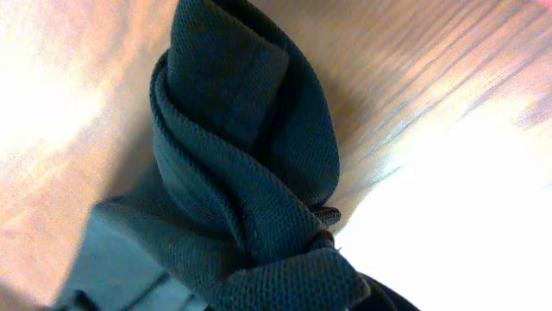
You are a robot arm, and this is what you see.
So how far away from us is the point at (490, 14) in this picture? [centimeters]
13.2 centimeters
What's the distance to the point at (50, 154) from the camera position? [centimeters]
27.2 centimeters
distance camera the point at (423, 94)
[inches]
6.0 inches
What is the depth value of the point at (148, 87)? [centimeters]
20.8 centimeters
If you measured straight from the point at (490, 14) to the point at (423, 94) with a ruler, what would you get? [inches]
1.8 inches
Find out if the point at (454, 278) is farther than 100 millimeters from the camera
yep
